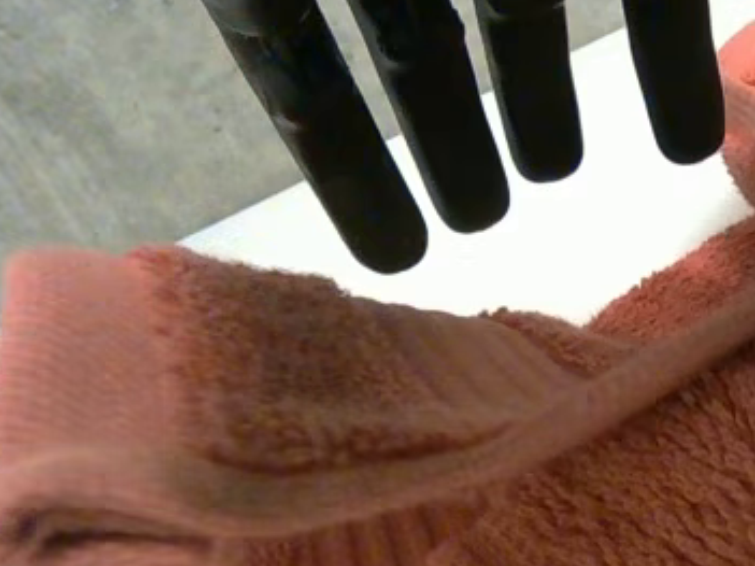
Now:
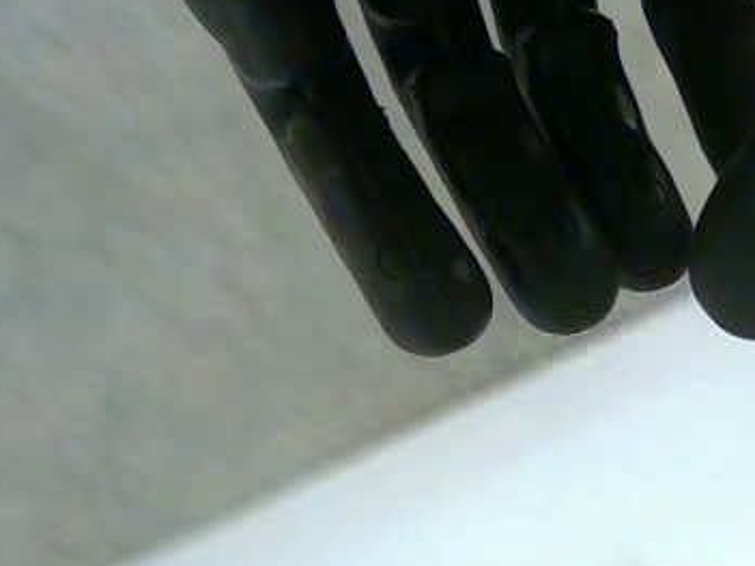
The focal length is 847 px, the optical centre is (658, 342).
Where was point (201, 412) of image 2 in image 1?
out of view
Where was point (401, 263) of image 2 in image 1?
moved
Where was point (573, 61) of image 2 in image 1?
moved
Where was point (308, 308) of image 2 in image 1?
out of view
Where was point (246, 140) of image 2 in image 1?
out of view
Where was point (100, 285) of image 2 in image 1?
out of view
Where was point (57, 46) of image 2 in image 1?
out of view
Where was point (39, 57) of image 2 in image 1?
out of view
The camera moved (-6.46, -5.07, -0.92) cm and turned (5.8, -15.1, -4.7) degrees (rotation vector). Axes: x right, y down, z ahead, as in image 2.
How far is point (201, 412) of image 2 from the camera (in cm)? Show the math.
In image 1: out of view, so can't triangulate
Depth by eye ~ 56.7 cm
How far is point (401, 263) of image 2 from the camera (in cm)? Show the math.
In image 1: it moved, so can't triangulate
Depth by eye ~ 11.9 cm
